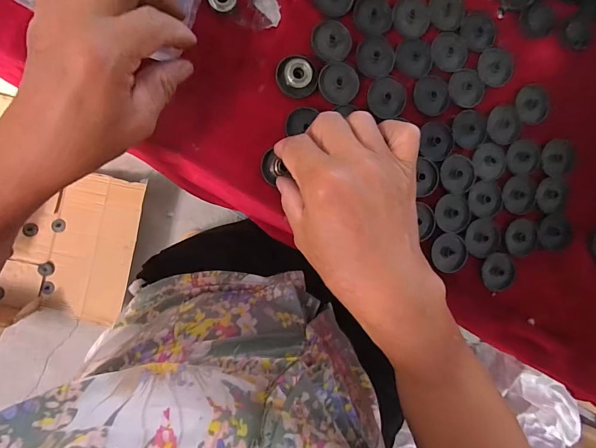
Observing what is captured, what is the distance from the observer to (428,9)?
305 mm

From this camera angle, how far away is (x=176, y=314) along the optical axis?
343 mm

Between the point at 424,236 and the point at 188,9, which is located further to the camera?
the point at 424,236

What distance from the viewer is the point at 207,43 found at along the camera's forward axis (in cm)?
27.2

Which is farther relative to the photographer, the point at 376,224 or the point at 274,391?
the point at 274,391

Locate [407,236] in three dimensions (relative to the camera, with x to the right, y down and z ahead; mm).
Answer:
(66, 8, 216)

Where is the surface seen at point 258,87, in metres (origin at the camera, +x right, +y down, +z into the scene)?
(-0.032, -0.107, 0.278)

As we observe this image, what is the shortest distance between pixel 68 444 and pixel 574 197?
428mm

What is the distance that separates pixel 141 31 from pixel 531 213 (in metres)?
0.338

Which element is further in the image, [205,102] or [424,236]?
[424,236]

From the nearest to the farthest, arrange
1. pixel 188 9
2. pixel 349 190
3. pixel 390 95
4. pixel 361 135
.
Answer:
pixel 349 190 → pixel 361 135 → pixel 188 9 → pixel 390 95

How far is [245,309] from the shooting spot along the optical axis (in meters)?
0.348

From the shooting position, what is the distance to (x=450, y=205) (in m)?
0.311

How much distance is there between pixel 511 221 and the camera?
32.1cm

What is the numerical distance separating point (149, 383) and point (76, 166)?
14.4cm

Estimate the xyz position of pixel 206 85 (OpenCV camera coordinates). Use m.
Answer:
(-0.069, -0.104, 0.266)

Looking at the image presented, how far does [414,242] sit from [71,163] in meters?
0.209

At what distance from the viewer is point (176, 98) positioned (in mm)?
264

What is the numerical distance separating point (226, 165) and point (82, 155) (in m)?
0.103

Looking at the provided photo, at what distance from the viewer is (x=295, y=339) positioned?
13.33 inches

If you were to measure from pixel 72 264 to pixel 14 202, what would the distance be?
2.540ft

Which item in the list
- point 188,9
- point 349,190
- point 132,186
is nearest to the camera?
point 349,190

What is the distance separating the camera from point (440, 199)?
31.1 cm
